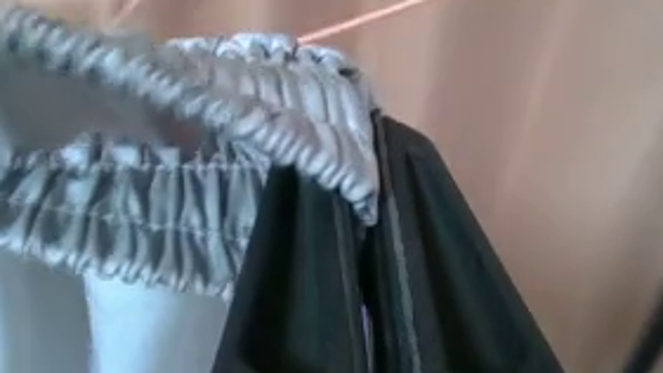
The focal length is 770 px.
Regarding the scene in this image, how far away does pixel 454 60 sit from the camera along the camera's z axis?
29.54 inches

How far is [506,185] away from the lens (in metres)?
0.856

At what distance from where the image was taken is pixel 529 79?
747 mm

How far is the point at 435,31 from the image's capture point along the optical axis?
2.405 ft
